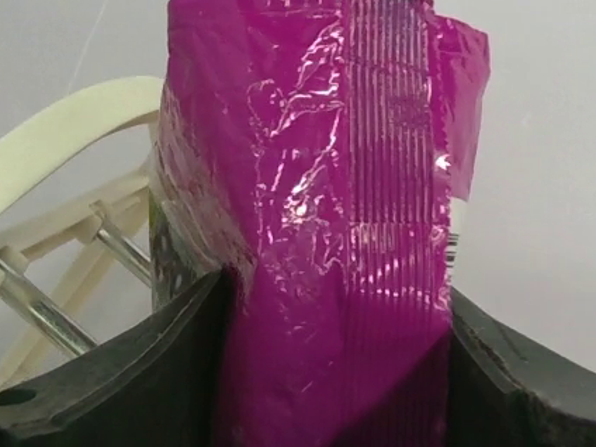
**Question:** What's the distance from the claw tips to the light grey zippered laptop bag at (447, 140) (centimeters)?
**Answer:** Not in view.

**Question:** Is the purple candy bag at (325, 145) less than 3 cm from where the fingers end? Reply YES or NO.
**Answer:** NO.

